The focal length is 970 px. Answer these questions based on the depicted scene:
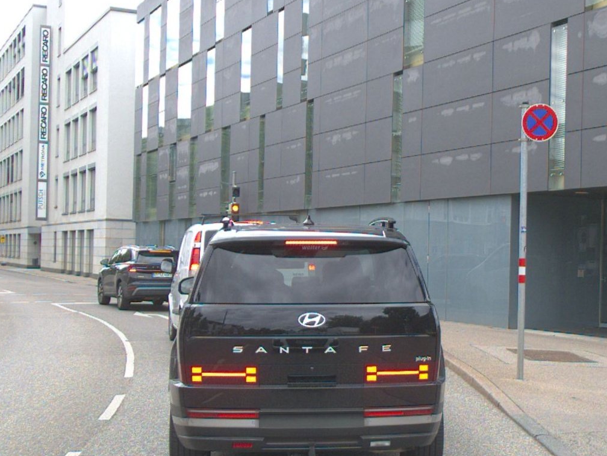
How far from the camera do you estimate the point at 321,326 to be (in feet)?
19.9

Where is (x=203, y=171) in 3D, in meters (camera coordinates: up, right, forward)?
(2.18, -4.01, 39.69)

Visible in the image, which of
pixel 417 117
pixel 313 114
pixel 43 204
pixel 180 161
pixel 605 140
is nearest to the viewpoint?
pixel 605 140

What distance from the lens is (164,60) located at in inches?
1798

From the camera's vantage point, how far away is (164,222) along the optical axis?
150 ft

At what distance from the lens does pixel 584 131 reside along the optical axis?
18435 mm

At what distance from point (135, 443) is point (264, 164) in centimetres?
2609

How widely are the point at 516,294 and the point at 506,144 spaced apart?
306 centimetres

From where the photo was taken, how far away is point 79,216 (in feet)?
206

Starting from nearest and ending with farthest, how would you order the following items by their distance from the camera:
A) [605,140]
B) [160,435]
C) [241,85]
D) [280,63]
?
[160,435], [605,140], [280,63], [241,85]

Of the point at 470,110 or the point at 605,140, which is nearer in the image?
the point at 605,140

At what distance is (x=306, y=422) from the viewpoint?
5996mm

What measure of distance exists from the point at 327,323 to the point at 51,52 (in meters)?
71.0

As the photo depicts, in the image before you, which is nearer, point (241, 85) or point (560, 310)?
point (560, 310)

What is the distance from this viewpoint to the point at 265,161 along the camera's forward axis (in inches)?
1332

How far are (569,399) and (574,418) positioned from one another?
3.21 feet

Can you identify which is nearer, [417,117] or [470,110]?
[470,110]

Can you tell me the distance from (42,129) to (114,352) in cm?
6048

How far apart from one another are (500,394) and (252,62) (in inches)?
1025

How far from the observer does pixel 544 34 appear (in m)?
19.6

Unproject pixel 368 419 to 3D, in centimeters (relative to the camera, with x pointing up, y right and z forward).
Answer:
(-112, 40, 593)

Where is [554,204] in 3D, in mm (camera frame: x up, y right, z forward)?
(495, 5503, 21113)

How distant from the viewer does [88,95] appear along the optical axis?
60854mm
